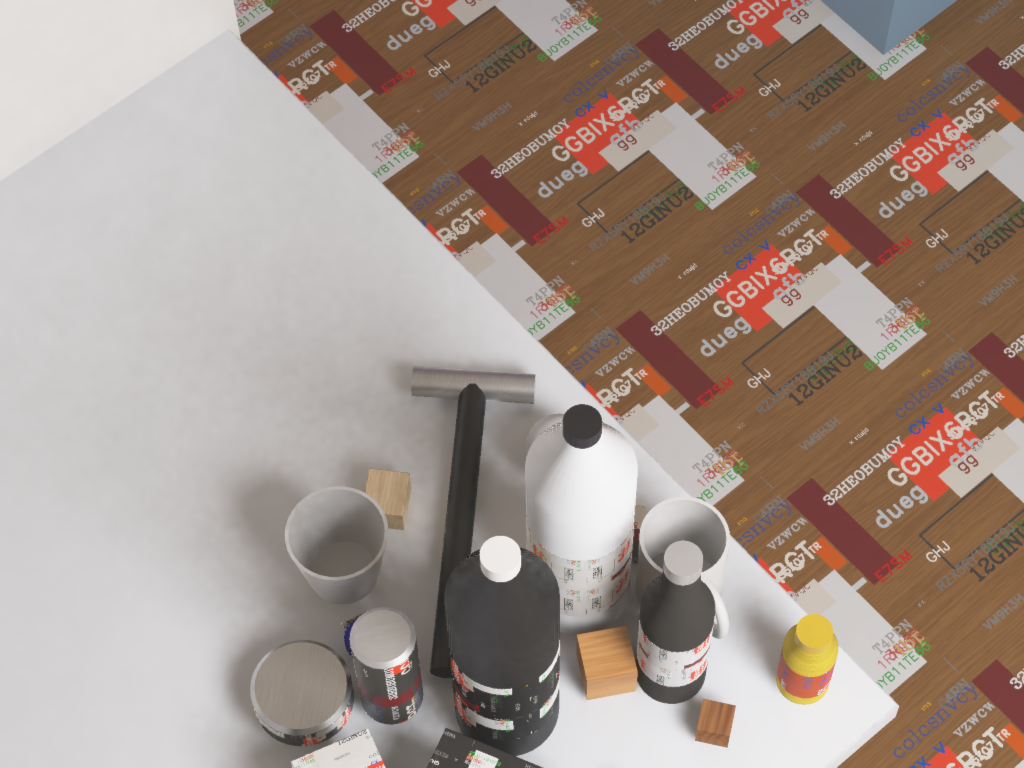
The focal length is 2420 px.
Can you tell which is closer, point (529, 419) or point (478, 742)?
point (478, 742)

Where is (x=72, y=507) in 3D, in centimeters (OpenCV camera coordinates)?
(-38.8, 10.9, 214.0)

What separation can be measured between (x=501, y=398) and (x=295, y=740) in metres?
0.365

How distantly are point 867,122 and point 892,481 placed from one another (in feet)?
1.740

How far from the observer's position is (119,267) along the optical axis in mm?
2257

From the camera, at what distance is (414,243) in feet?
7.431

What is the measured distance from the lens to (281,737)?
6.614 feet

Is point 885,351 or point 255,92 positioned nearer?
point 255,92

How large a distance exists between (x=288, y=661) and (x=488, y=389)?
1.023 ft

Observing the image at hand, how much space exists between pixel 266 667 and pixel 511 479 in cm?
28.2

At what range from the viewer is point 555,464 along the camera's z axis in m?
1.853

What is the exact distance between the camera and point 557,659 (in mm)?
1917

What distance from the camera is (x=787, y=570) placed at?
291.1 centimetres

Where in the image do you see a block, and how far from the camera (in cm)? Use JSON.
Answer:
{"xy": [715, 723], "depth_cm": 200.6}

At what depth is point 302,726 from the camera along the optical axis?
2.002m

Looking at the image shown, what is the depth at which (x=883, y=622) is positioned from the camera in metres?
2.877

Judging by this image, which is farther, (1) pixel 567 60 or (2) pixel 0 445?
(1) pixel 567 60

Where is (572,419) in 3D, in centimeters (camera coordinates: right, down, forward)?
(4.6, 2.7, 182.3)
